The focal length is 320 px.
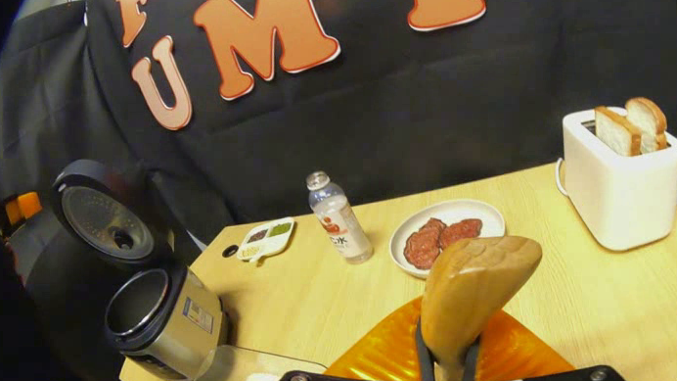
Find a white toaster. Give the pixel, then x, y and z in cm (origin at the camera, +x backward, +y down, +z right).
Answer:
[622,185], at (-24.3, 0.3, 30.9)

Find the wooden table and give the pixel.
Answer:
(676,327)

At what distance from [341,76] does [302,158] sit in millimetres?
263

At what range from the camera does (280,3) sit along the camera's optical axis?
59.4cm

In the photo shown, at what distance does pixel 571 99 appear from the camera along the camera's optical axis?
0.493 m

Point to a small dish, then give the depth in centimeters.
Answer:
[266,239], 80.4 centimeters

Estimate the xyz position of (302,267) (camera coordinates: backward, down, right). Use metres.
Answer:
(-0.641, 0.181, -0.082)

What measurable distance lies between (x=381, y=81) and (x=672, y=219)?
24.26 inches

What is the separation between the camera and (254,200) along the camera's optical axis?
966mm

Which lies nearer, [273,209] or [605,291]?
[605,291]

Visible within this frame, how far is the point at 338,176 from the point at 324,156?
2.77 inches

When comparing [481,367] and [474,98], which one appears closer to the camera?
[481,367]

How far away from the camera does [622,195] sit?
0.247 m

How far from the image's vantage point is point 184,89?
0.803 meters

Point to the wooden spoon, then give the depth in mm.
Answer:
(476, 283), 82 mm

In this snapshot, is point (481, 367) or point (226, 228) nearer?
point (481, 367)

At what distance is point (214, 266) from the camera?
81.8 centimetres

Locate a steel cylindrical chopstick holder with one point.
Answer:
[162,317]

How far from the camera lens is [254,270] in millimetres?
711

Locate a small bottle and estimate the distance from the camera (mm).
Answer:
(338, 217), 531 mm

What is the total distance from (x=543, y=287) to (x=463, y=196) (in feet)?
1.063

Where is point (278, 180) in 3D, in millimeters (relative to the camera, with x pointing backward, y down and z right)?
(-887, -28, -174)

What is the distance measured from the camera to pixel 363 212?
29.76 inches
